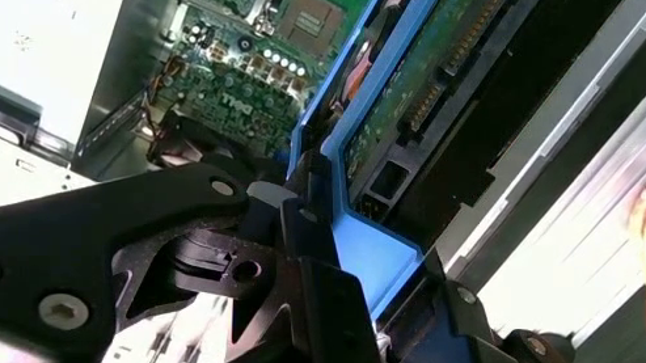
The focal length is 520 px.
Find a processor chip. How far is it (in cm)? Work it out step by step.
Location: (309, 25)
Edge pixels: (286, 11), (335, 34)
Apparent size = sqrt((335 - 286)**2 + (34 - 11)**2) = 54 px
Real size ~ 4.0 cm
Distance = focal length * real size / apparent size = 520 * 4.0 / 54 = 38.5 cm
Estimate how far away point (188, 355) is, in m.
0.57
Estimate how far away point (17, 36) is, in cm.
26.8
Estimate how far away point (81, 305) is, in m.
0.07
